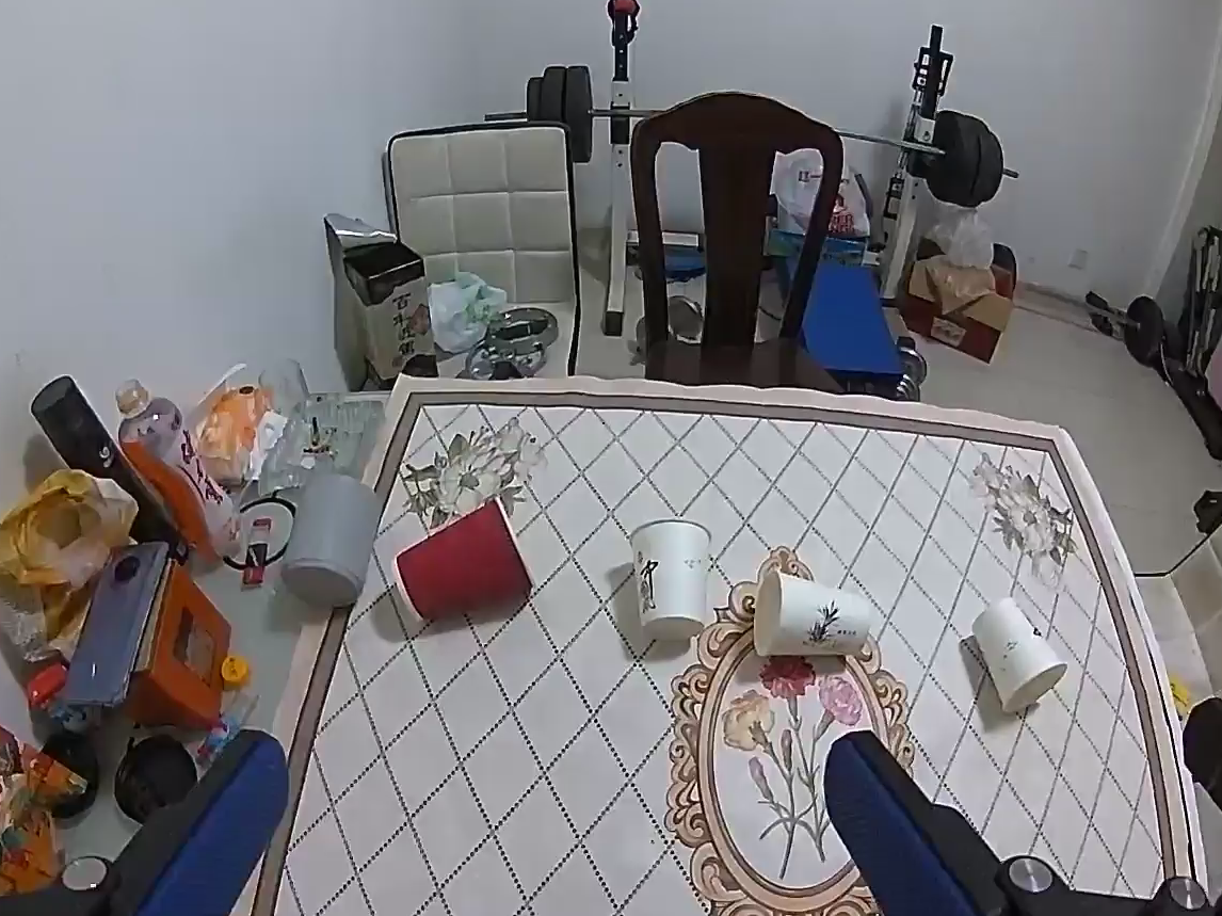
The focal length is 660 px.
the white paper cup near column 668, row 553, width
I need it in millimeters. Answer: Just about 63 mm.
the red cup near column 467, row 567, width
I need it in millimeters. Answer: Just about 109 mm.
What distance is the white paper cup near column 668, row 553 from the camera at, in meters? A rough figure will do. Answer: Roughly 0.56 m from the viewpoint.
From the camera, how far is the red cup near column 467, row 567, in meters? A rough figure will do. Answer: Somewhere near 0.56 m.
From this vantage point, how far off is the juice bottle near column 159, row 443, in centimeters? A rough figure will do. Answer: It's about 53 cm away.
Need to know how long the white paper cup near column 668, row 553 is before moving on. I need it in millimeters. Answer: Probably 104 mm.
